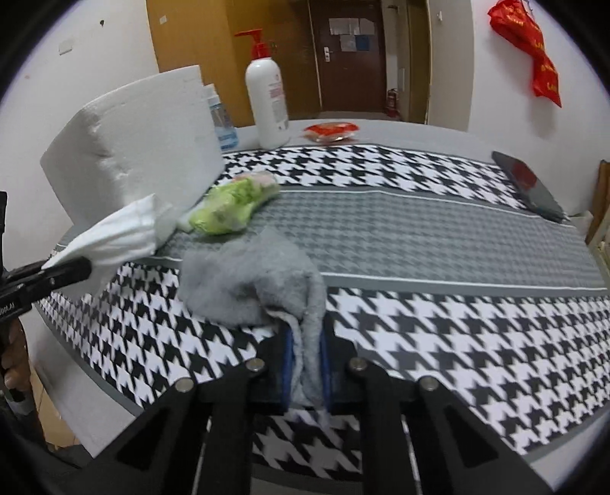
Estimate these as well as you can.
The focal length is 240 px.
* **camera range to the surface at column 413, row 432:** 5.5 cm
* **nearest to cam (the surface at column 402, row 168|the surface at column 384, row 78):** the surface at column 402, row 168
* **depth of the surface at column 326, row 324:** 10.5 cm
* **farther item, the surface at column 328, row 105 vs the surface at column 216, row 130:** the surface at column 328, row 105
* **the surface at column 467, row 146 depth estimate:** 29.7 cm
